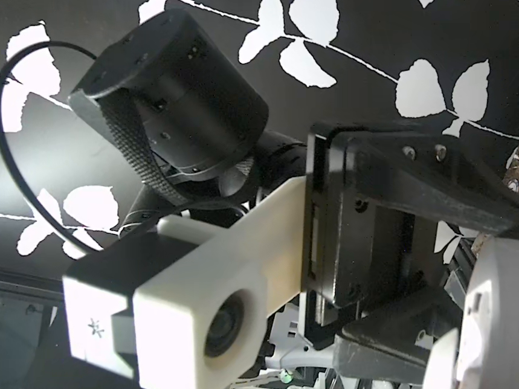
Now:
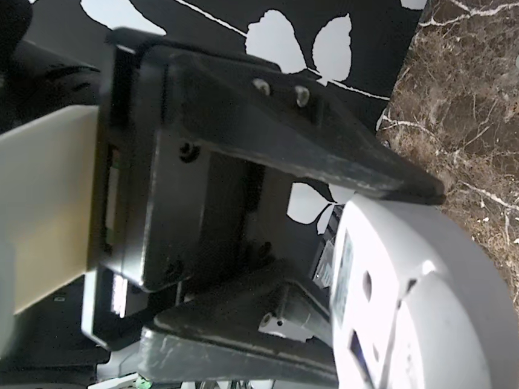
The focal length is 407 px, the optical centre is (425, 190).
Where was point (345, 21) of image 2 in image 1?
[484, 66]
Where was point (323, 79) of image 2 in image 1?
[459, 120]
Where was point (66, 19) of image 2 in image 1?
[269, 75]
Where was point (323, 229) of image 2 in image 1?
[449, 260]
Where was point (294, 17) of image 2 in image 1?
[439, 65]
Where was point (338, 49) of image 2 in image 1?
[476, 91]
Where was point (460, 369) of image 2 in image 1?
moved
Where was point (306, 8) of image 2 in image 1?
[450, 56]
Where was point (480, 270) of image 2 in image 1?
moved
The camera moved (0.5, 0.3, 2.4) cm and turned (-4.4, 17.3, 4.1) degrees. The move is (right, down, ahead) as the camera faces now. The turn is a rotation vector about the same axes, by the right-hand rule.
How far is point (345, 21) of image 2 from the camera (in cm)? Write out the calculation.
Match in image 1: (484, 66)
Lens distortion: small, but non-square pixels can throw off triangulation
Depth ≈ 67.6 cm
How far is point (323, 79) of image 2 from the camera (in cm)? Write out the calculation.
Match in image 1: (459, 120)
Lens distortion: small, but non-square pixels can throw off triangulation
Depth ≈ 69.4 cm
